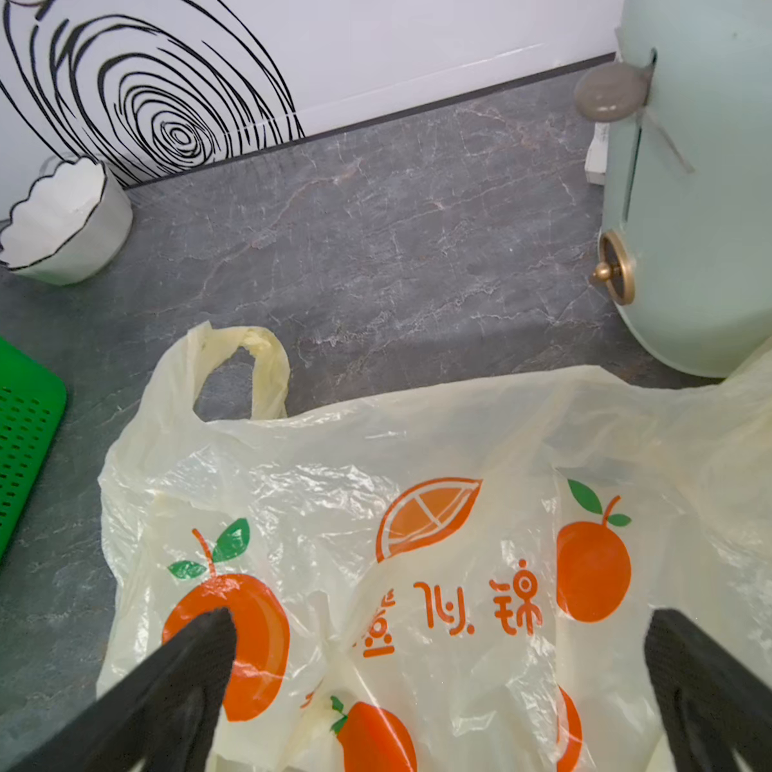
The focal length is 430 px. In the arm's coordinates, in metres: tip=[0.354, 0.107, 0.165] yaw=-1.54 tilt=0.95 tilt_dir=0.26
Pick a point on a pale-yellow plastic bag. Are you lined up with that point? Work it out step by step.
Pale-yellow plastic bag: at (657, 516)
Spot straight below the gripper: (529, 618)
Error right in the image ≈ 0.068 m
Error up in the image ≈ 0.045 m
Image right, in the arm's axes = (cos(yaw), sin(yaw)) = (cos(-1.54), sin(-1.54)) = (0.031, -1.000)
Image up, in the arm's axes = (-sin(yaw), cos(yaw)) = (1.000, 0.031)
Move = error right · image right + error up · image up = 0.068 · (0.031, -1.000) + 0.045 · (1.000, 0.031) = (0.047, -0.067) m
New position = tip + move = (0.354, 0.107) + (0.047, -0.067) = (0.401, 0.040) m
Distance to move = √(0.047² + (-0.067)²) = 0.082 m
Lined up (within 0.02 m)? 0.082 ≥ 0.02, so no
